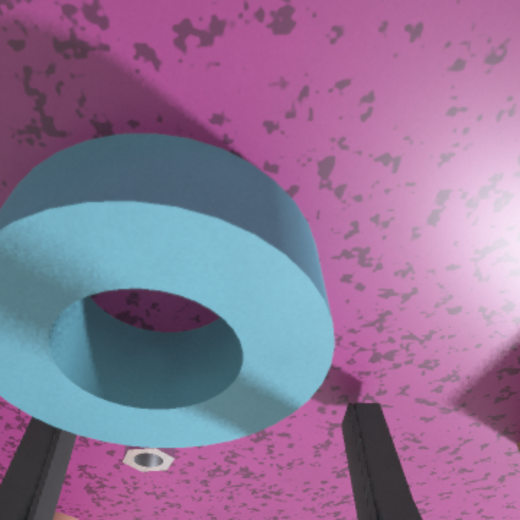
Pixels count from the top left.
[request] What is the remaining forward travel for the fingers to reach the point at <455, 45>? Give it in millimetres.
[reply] Approx. 6 millimetres.
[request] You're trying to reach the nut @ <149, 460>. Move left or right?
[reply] Left.
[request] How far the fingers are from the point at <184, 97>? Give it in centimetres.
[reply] Approx. 7.9 centimetres.
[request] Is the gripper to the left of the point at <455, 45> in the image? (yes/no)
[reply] Yes.
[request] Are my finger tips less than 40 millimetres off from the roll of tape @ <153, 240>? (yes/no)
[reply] No.
